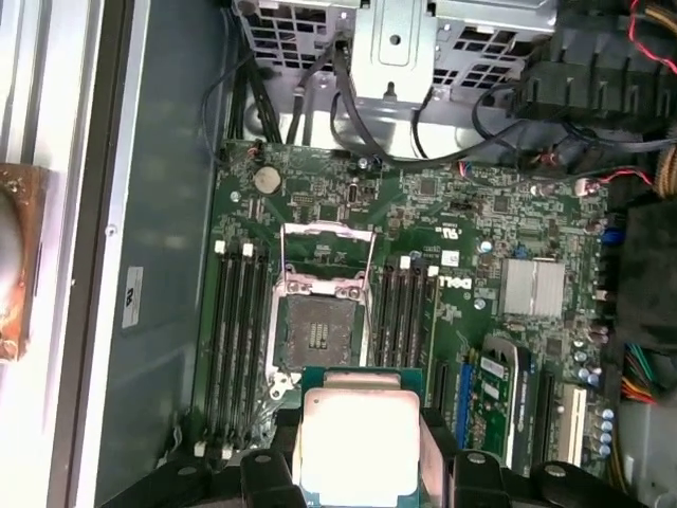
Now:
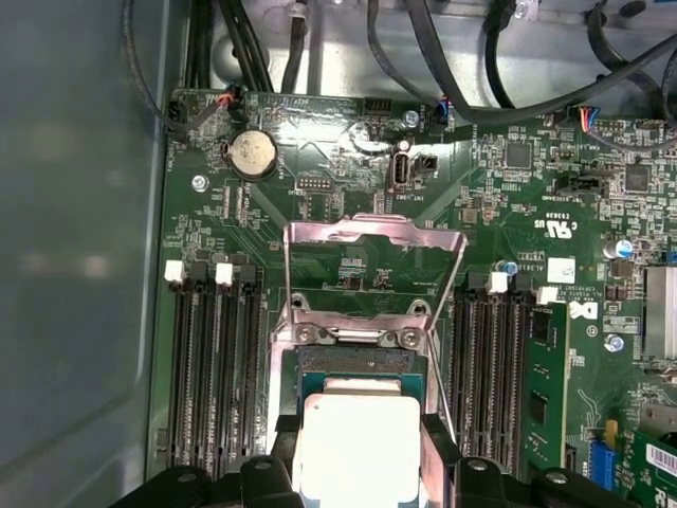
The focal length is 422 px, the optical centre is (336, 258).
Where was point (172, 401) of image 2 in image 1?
[214, 323]
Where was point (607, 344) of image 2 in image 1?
[476, 304]
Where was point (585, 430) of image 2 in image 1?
[459, 355]
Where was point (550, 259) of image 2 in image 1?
[443, 251]
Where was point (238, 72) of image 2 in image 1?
[260, 127]
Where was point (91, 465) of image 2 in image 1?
[174, 345]
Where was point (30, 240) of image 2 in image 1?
[165, 226]
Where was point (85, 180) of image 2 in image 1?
[182, 197]
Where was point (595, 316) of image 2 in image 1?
[469, 287]
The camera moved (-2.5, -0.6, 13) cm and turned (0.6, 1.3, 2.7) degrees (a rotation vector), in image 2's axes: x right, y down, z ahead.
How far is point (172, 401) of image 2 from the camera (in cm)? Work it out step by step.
Same point in image 1: (214, 323)
Lens distortion: small
With the camera's turn undone = (214, 323) rotated by (-0.6, -1.3, -2.7) degrees = (207, 334)
Parallax in y = 334 − 401 = -67 px
Pixels from centre = 334 − 258 = 76 px
Depth = (focal length × move down − pixels from centre × move ahead) ÷ parallax = (422 × (-0.6) − 76 × 13) ÷ (-67) = (-253.2 − 988) ÷ (-67) = -1241.2 ÷ (-67) = 18.5 cm
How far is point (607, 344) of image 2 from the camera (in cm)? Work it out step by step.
Same point in image 1: (476, 304)
Lens distortion: small
With the camera's turn undone = (476, 304) rotated by (-0.6, -1.3, -2.7) degrees = (468, 302)
Parallax in x = 468 − 607 = -139 px
Pixels from centre = 468 − 336 = 132 px
Depth = (focal length × move right − pixels from centre × move ahead) ÷ parallax = (422 × (-2.5) − 132 × 13) ÷ (-139) = (-1055 − 1716) ÷ (-139) = -2771 ÷ (-139) = 19.9 cm
